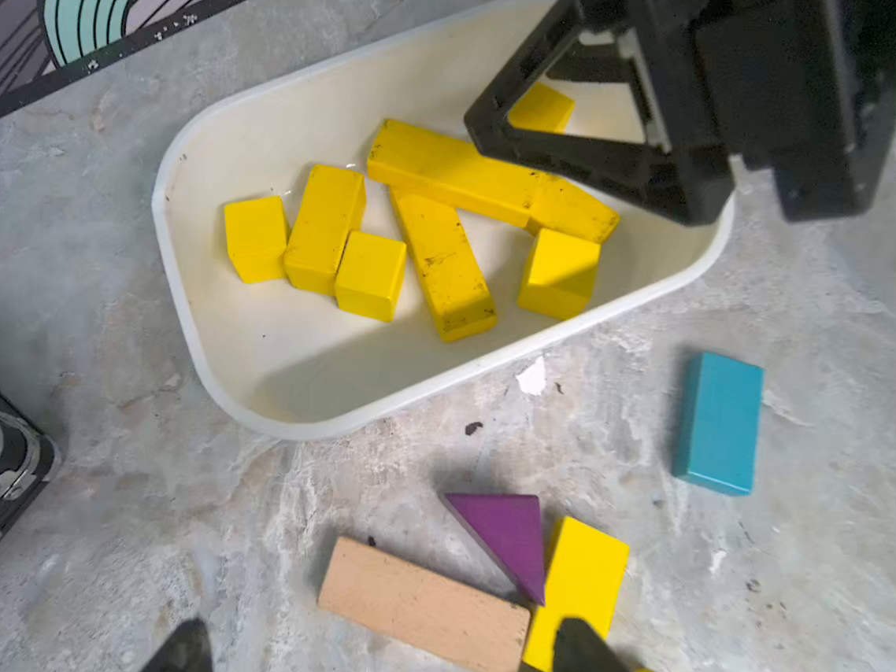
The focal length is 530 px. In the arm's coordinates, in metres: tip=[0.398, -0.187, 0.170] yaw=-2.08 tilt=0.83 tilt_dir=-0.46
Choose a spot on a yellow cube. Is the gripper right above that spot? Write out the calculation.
Yellow cube: pixel (371, 276)
Going straight down, the gripper lands at: (398, 586)
Offset right in the picture ≈ -0.012 m
Offset up in the picture ≈ 0.132 m
Picture right, in the arm's axes = (cos(yaw), sin(yaw)) = (cos(-2.08), sin(-2.08)) = (-0.487, -0.873)
Picture up, in the arm's axes = (-sin(yaw), cos(yaw)) = (0.873, -0.487)
Move = offset right × picture right + offset up × picture up = -0.012 × (-0.487, -0.873) + 0.132 × (0.873, -0.487) = (0.121, -0.054) m
Target = tip + move = (0.398, -0.187) + (0.121, -0.054) = (0.519, -0.241) m
Length of the move = √(0.121² + (-0.054)²) = 0.133 m
Lined up (within 0.02 m)? 0.133 ≥ 0.02, so no
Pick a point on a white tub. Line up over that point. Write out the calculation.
White tub: pixel (303, 368)
Going straight down, the gripper lands at: (398, 586)
Offset right in the picture ≈ -0.049 m
Offset up in the picture ≈ 0.098 m
Picture right, in the arm's axes = (cos(yaw), sin(yaw)) = (cos(-2.08), sin(-2.08)) = (-0.487, -0.873)
Picture up, in the arm's axes = (-sin(yaw), cos(yaw)) = (0.873, -0.487)
Move = offset right × picture right + offset up × picture up = -0.049 × (-0.487, -0.873) + 0.098 × (0.873, -0.487) = (0.109, -0.005) m
Target = tip + move = (0.398, -0.187) + (0.109, -0.005) = (0.507, -0.192) m
Length of the move = √(0.109² + (-0.005)²) = 0.109 m
Lined up before moving (within 0.02 m)? 0.109 ≥ 0.02, so no
